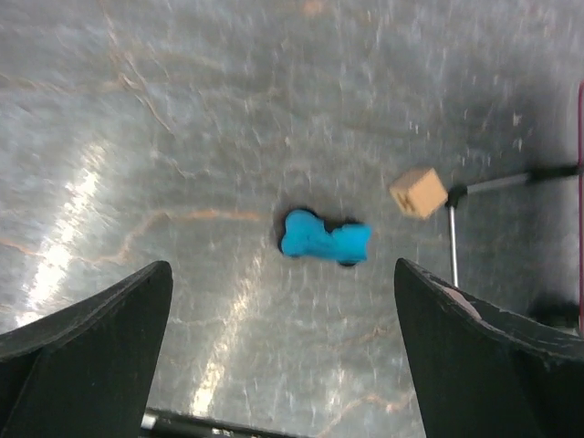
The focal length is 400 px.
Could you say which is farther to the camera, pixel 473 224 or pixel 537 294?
pixel 537 294

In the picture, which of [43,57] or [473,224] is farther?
[473,224]

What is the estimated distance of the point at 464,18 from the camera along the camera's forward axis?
1.154 feet

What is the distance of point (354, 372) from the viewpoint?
0.36 meters

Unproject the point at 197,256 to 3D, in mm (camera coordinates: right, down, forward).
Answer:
(-71, 28, 296)

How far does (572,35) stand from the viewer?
39.9 centimetres

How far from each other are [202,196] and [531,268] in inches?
13.83

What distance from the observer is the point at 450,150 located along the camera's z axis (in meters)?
0.36

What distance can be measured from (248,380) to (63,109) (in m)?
0.24

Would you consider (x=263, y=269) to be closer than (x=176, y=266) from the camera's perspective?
No

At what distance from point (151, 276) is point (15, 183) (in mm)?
188

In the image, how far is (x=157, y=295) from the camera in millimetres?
131

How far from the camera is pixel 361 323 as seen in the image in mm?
353

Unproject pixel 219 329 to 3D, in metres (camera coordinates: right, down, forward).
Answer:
(-0.057, 0.087, 0.308)

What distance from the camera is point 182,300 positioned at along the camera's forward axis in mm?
296

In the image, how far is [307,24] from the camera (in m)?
0.30

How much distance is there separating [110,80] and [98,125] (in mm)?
31

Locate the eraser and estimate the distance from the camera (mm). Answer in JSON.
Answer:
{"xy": [325, 240], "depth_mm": 306}
